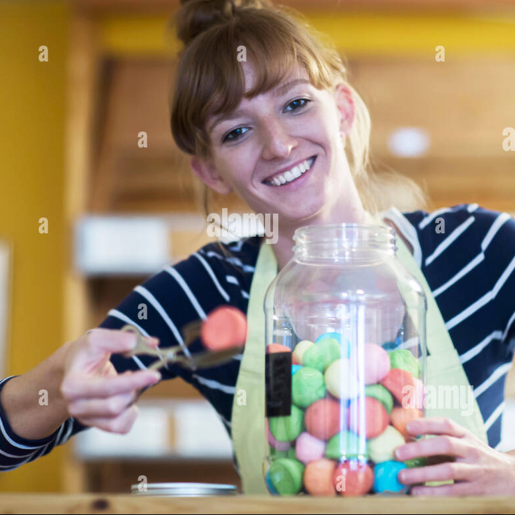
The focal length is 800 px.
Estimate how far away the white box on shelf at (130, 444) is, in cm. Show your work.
Endpoints: (74, 439), (169, 437)
True size ≈ 29.6 cm
Size in the image = √((169 - 74)² + (439 - 437)²) = 95 px
Distance = focal length × true size / size in the image = 800 × 29.6 / 95 = 249.3 cm
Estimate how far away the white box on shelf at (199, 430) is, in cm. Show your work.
Endpoints: (174, 442), (231, 442)
True size ≈ 17.7 cm
Size in the image = 231 - 174 = 57 px
Distance = focal length × true size / size in the image = 800 × 17.7 / 57 = 248.4 cm
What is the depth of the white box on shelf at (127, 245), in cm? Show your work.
Endpoints: (73, 245), (169, 245)
True size ≈ 30.5 cm
Size in the image = 169 - 73 = 96 px
Distance = focal length × true size / size in the image = 800 × 30.5 / 96 = 254.2 cm
